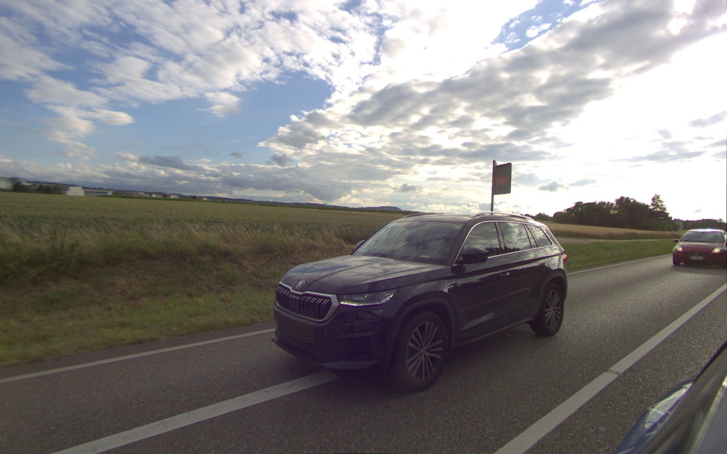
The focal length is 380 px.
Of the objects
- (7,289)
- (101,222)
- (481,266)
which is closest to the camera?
(481,266)

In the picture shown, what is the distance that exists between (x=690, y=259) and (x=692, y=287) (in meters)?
7.33

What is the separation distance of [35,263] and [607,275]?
1464cm

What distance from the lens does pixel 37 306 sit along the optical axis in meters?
6.73

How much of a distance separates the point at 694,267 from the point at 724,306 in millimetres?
9285

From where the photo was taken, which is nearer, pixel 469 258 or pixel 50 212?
pixel 469 258

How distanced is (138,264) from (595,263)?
15889 mm

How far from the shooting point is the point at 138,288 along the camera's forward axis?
26.2 ft

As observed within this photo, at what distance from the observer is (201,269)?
925 cm

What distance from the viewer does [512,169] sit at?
41.1ft

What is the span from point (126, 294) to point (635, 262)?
1830 cm

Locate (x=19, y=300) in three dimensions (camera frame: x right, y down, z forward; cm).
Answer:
(-606, 135, 671)

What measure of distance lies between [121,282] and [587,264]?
1561 centimetres

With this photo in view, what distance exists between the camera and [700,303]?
726 cm

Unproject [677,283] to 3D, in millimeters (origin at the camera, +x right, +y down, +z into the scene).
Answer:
(8599, 1566, 10125)

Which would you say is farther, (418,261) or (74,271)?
(74,271)

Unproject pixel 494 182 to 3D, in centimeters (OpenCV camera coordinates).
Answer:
(476, -135, 1314)

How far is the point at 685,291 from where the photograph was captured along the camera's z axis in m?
8.79

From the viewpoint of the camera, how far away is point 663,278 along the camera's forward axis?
36.1 feet

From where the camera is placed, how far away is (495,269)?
4.17 metres

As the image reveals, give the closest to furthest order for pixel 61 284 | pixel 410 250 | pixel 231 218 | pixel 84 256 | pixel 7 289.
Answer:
pixel 410 250 < pixel 7 289 < pixel 61 284 < pixel 84 256 < pixel 231 218

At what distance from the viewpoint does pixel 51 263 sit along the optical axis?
759 cm

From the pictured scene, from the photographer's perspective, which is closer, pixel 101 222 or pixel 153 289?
pixel 153 289
